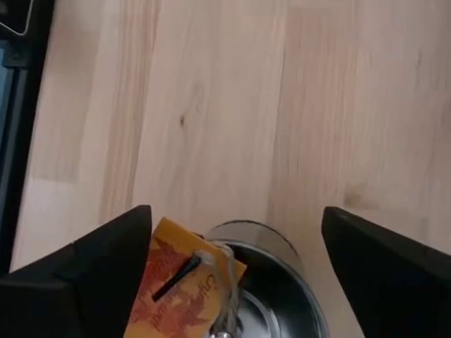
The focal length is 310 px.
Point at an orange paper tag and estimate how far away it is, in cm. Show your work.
Pixel: (178, 317)
Endpoints: (143, 277), (219, 299)
Size in the image = sqrt((219 - 143)^2 + (299 - 277)^2) = 79 px
True size ≈ 2.5 cm
Depth = focal length * true size / size in the image = 310 * 2.5 / 79 = 9.8 cm
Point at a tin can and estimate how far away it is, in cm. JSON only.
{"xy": [279, 309], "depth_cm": 10.5}
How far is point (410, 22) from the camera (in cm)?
18.9
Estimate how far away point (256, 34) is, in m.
0.209
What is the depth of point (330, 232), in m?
0.101
